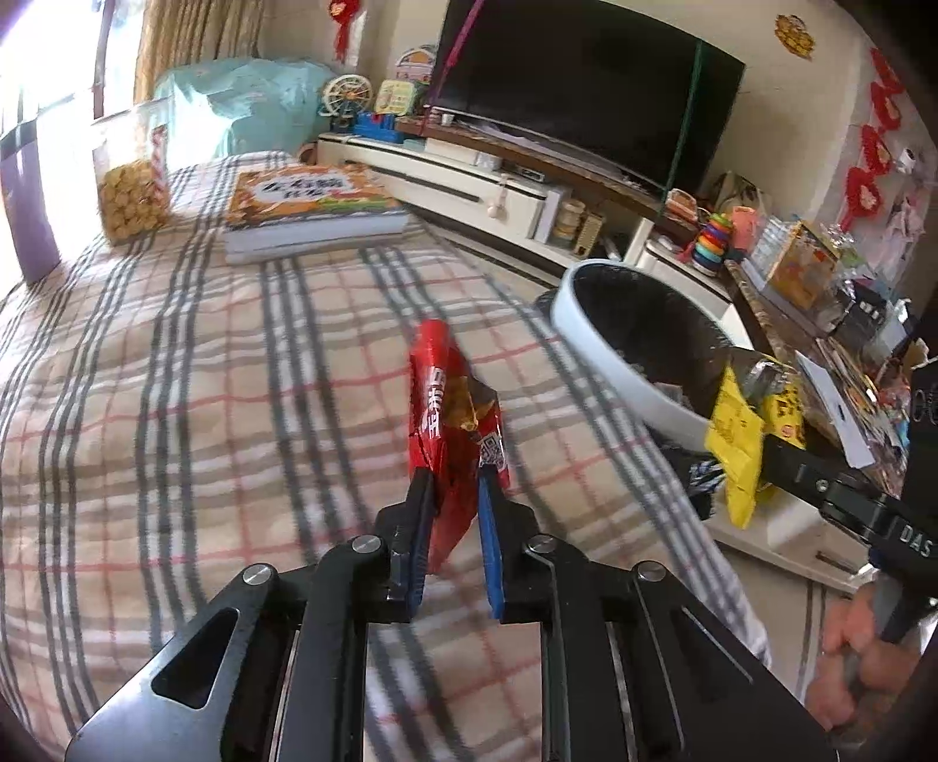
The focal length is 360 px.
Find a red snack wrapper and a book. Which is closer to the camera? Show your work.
Red snack wrapper: at (454, 411), depth ≈ 11.9 cm
Book: at (291, 210), depth ≈ 26.2 cm
Compare the depths: 11.9 < 26.2
Closer to the camera: red snack wrapper
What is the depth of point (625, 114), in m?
0.937
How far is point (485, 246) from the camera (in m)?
1.397
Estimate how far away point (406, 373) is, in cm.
18.9
